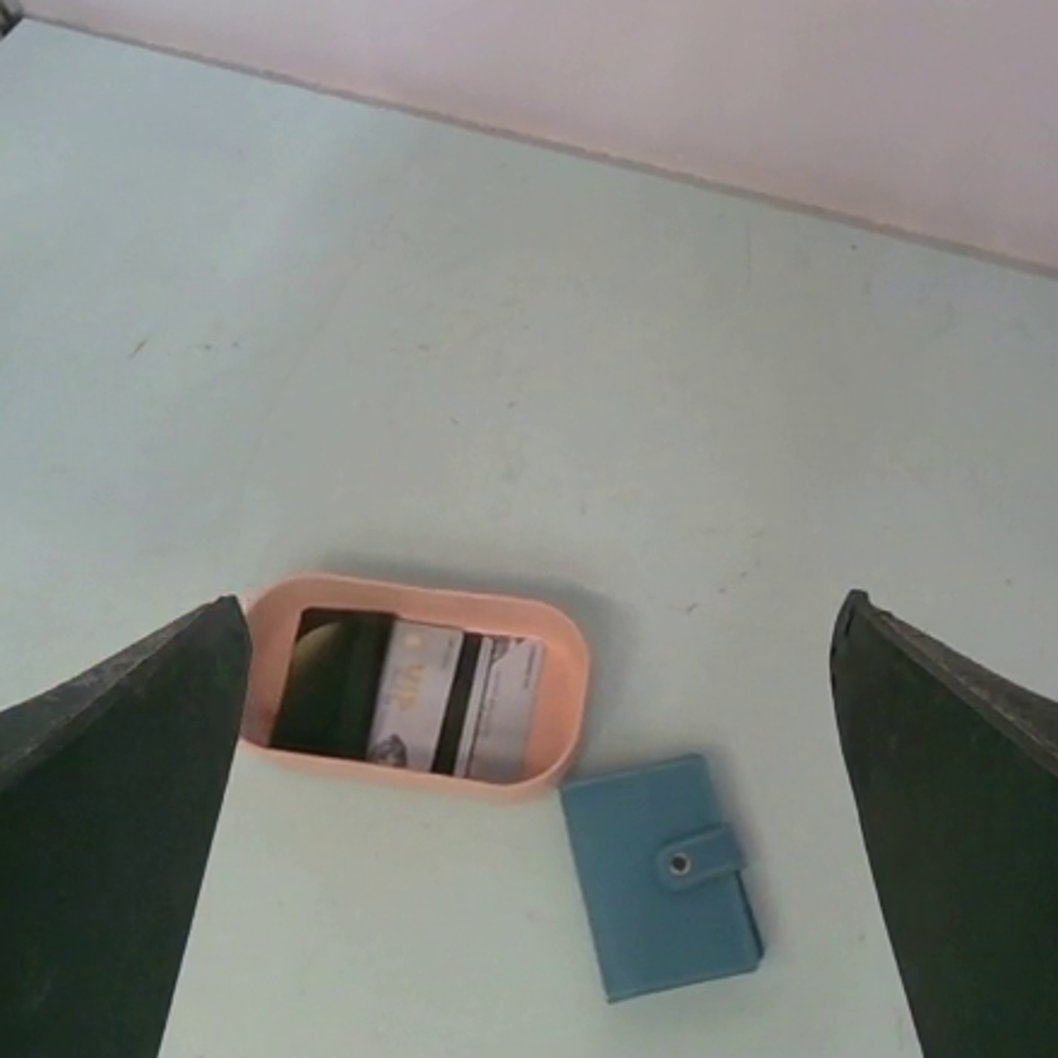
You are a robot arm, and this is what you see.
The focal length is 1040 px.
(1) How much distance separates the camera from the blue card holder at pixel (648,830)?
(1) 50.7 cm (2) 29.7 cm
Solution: (1) 50.7 cm
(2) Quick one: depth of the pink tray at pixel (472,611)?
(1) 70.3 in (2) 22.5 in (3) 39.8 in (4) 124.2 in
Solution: (2) 22.5 in
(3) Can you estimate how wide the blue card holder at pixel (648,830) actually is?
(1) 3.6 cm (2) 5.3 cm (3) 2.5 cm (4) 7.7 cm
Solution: (4) 7.7 cm
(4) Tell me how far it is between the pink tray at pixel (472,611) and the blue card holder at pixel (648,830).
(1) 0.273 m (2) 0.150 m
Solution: (2) 0.150 m
